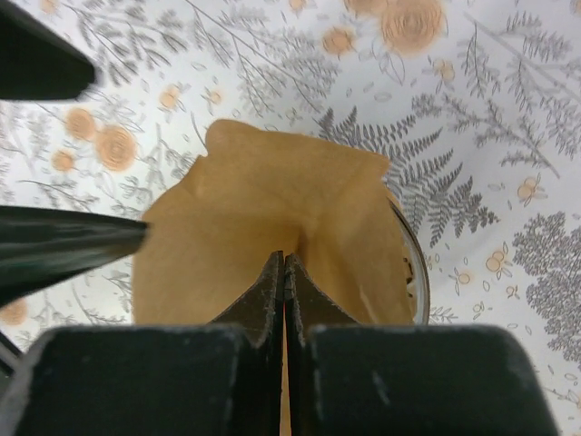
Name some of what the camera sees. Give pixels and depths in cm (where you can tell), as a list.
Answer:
- glass dripper (419, 273)
- brown paper coffee filter (273, 182): 13.1 cm

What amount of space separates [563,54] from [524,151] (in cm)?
7.0

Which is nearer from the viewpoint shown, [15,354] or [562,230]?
[562,230]

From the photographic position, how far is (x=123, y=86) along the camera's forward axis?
30.7 cm

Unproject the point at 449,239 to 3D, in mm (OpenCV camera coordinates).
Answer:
(127, 16, 280)

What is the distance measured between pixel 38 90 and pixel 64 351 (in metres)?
0.099

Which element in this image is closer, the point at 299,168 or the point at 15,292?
the point at 15,292

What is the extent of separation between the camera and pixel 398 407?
1.16 inches

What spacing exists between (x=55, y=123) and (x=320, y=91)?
0.792ft

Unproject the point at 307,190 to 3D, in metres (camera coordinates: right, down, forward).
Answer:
(0.007, -0.011, 0.130)

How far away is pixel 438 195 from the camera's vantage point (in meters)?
0.277

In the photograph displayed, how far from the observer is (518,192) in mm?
267

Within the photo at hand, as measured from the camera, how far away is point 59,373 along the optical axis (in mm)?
31

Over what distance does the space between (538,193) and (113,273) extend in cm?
36.6

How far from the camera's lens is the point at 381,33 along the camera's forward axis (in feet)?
0.879

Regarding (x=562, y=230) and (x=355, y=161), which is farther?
(x=562, y=230)

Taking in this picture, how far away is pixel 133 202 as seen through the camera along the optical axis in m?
0.320

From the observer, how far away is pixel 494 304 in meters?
0.281
